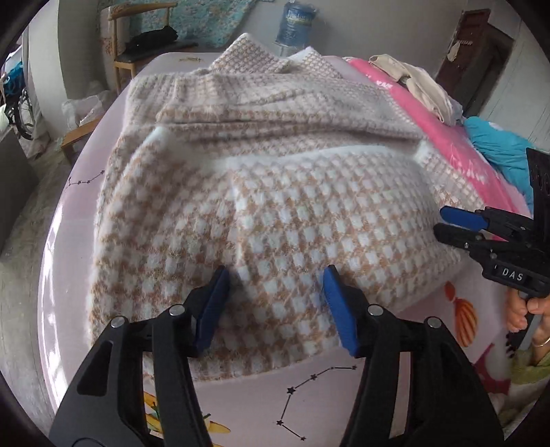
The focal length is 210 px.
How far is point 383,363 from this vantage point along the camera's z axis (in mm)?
48

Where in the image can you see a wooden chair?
[146, 54]

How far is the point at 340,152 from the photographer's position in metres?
0.170

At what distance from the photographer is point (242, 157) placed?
0.165m

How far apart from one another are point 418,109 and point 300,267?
52.0cm

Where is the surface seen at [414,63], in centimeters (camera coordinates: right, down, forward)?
(163.6, -186.1, 159.2)

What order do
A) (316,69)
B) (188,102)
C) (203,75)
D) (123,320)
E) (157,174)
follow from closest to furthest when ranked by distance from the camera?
(123,320) → (157,174) → (188,102) → (203,75) → (316,69)

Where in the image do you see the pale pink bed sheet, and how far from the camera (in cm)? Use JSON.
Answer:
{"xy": [309, 385], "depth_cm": 10.2}

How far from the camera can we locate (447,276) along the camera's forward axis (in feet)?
0.464

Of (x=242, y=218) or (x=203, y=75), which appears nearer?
(x=242, y=218)

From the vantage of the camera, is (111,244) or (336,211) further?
(336,211)

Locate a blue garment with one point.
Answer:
(498,148)

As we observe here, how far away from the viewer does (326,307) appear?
0.364ft

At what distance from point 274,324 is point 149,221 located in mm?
98

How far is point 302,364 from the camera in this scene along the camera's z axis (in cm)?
11.1

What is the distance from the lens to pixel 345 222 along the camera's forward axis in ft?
0.437

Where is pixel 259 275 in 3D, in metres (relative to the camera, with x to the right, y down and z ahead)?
(-0.010, 0.031, 0.113)

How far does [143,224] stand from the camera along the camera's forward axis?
0.115 metres

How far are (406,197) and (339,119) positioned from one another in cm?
10.6

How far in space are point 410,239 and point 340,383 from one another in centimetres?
11.4
